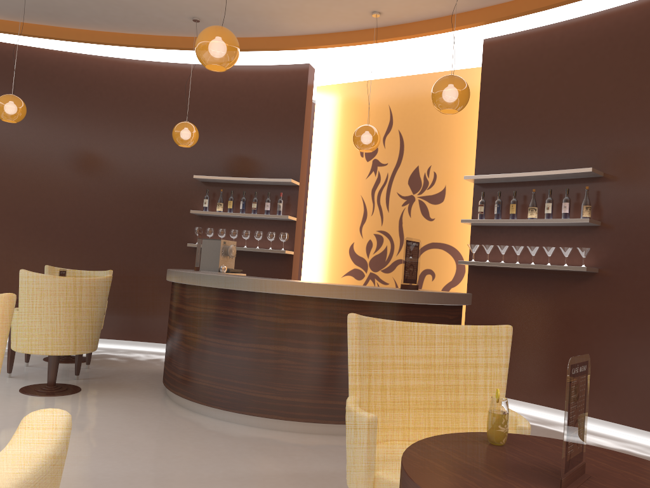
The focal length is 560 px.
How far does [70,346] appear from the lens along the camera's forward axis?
457 centimetres

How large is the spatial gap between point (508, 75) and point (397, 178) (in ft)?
6.35

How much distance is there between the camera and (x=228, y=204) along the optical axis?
7137mm

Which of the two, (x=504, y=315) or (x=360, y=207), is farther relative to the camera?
(x=360, y=207)

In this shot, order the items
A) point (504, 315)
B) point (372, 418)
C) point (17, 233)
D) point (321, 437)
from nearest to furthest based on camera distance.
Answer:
1. point (372, 418)
2. point (321, 437)
3. point (504, 315)
4. point (17, 233)

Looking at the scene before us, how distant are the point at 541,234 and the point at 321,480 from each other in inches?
133

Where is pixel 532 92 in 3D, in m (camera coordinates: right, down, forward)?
(2.07, -1.51, 5.63)

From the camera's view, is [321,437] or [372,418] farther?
[321,437]

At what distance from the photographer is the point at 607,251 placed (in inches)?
196

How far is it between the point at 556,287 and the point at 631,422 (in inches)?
50.8

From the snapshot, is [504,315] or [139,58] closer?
[504,315]

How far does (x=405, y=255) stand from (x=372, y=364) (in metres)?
2.07

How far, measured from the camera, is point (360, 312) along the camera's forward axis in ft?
13.6

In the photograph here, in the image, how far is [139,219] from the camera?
738 cm

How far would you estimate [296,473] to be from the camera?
3288mm

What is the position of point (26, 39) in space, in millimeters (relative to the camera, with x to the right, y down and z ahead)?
(-3871, -2645, 7296)

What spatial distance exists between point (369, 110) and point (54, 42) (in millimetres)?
4200

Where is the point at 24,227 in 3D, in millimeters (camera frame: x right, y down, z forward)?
(-3855, -216, 7220)

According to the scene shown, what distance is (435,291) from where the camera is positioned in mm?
4412

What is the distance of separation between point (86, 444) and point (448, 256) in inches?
180

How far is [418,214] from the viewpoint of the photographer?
7.04 meters

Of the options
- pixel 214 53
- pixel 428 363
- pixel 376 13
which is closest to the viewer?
pixel 428 363

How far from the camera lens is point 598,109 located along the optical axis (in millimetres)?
5155
